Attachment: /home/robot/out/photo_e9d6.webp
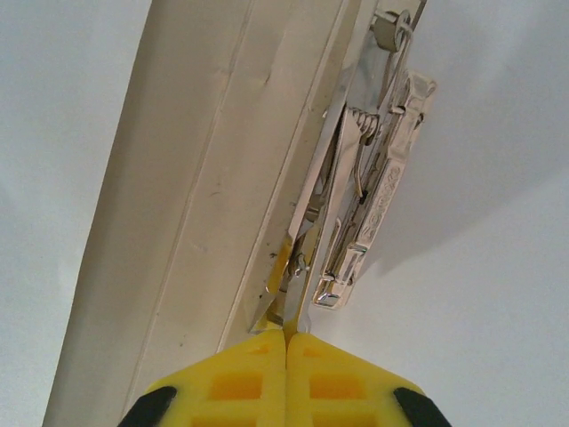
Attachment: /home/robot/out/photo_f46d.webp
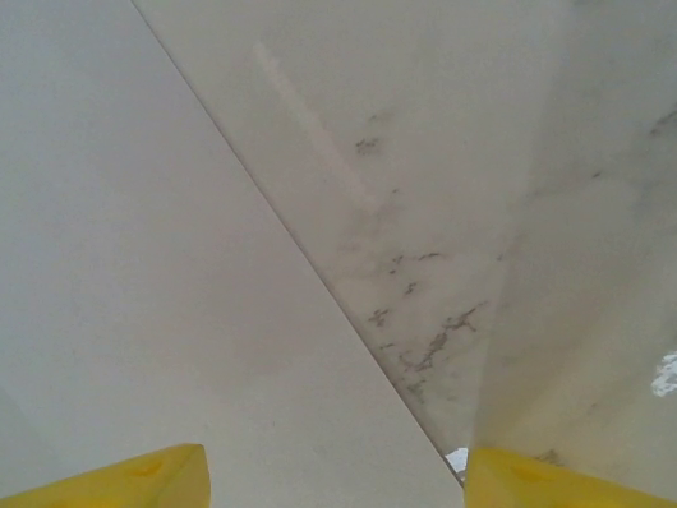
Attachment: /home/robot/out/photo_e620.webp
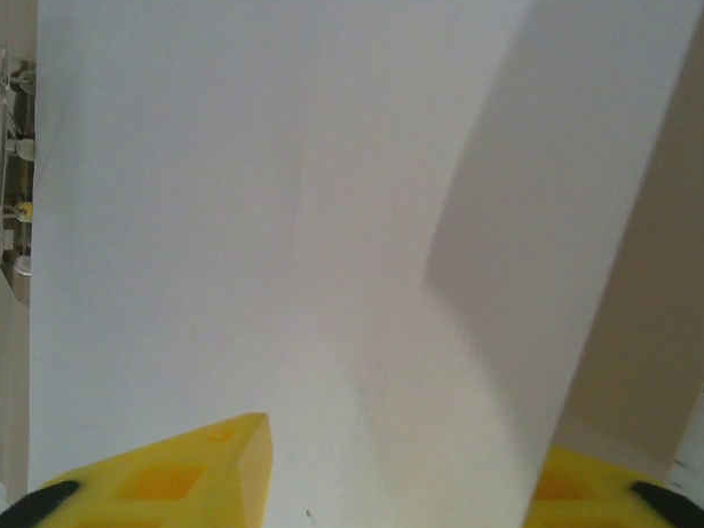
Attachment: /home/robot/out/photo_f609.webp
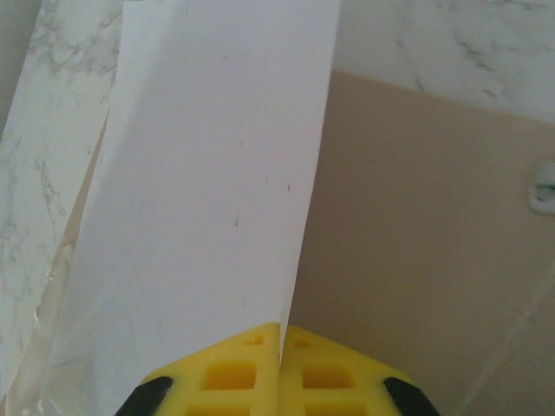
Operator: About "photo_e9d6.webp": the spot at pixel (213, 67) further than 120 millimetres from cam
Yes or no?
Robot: No
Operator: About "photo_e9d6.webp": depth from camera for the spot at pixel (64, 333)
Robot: It's about 90 millimetres away.
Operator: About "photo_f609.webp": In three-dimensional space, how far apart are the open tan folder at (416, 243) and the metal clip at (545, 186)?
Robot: I'd say 30 millimetres.
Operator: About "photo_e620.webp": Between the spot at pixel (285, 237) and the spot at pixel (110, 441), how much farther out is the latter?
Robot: Close to 51 millimetres.
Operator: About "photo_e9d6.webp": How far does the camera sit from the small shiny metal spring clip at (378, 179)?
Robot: Roughly 96 millimetres from the viewpoint.
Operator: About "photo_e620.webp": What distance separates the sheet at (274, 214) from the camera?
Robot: About 131 millimetres from the camera.
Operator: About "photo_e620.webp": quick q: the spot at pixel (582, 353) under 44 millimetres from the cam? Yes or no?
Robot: No
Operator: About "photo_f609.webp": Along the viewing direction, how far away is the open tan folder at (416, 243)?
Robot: Looks like 90 millimetres.
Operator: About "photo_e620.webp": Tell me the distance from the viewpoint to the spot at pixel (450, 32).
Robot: The camera is 105 millimetres from the spot at pixel (450, 32).
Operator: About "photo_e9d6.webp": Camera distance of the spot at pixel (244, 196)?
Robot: About 91 millimetres from the camera.
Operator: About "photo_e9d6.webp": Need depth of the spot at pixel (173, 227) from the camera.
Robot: Roughly 89 millimetres from the viewpoint.
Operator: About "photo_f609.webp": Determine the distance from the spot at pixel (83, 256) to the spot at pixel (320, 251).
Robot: Approximately 176 millimetres.
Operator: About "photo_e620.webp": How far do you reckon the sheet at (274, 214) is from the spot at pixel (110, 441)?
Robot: approx 124 millimetres
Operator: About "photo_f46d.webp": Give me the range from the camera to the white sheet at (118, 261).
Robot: It's about 105 millimetres away.
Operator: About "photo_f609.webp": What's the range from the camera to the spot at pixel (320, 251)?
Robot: It's about 107 millimetres away.
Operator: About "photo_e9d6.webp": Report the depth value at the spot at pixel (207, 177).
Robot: About 88 millimetres from the camera.
